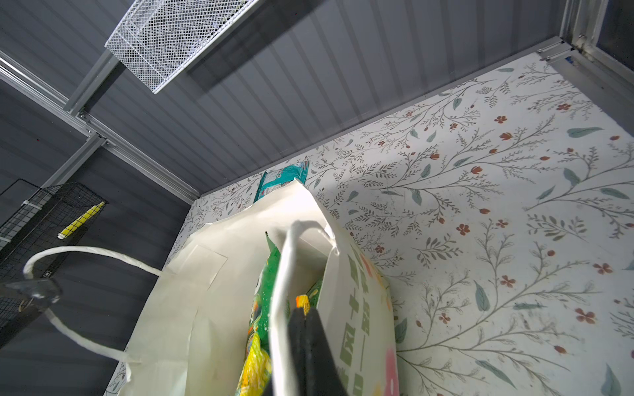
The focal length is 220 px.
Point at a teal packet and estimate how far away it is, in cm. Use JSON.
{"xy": [276, 179], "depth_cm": 63.5}
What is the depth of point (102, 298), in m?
0.669
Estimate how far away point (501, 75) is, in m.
0.441
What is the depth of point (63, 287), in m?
0.609
